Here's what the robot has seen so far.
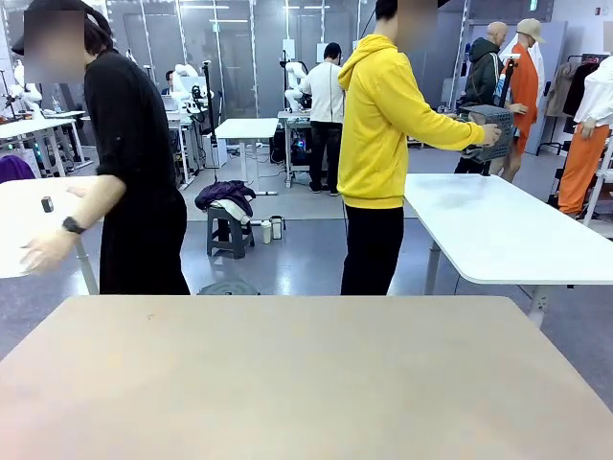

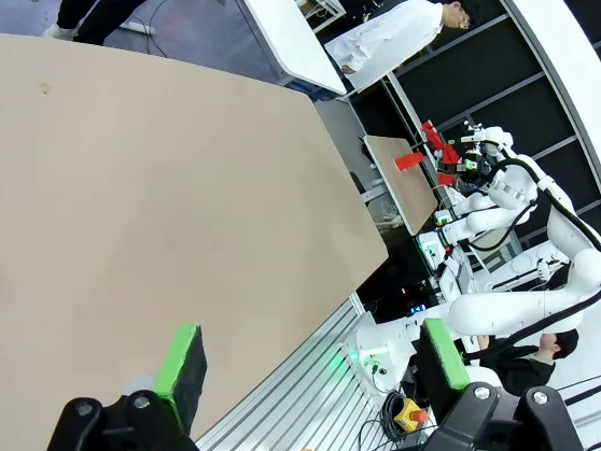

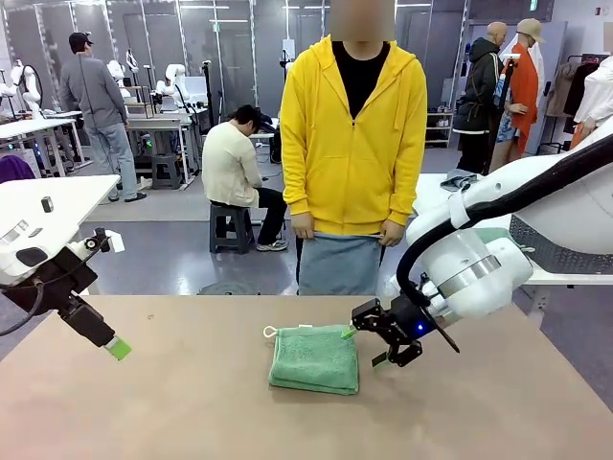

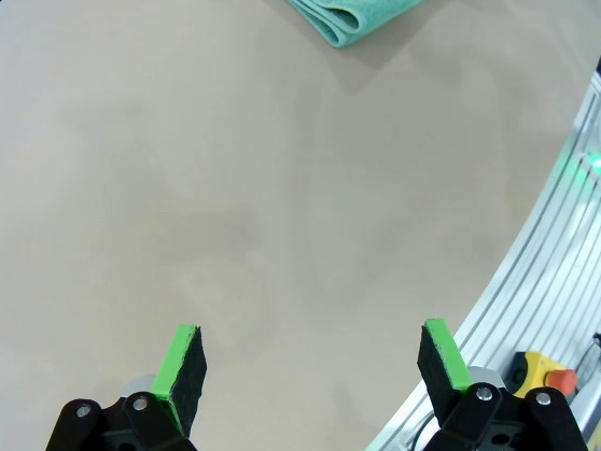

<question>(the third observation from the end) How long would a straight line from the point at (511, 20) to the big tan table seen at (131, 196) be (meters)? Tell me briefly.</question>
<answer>3.83 metres</answer>
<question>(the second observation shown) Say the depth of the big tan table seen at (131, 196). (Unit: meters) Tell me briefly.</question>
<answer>It's roughly 0.49 metres from the lens.</answer>
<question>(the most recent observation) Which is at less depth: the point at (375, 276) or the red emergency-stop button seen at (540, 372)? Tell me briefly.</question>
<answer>That's the point at (375, 276).</answer>
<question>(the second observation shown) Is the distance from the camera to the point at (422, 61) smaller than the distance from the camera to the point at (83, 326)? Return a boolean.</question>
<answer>False</answer>
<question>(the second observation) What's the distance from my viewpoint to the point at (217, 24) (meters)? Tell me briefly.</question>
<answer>Maybe 2.57 metres.</answer>
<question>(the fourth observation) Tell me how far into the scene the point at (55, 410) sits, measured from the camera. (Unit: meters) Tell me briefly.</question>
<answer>0.27 metres from the camera.</answer>
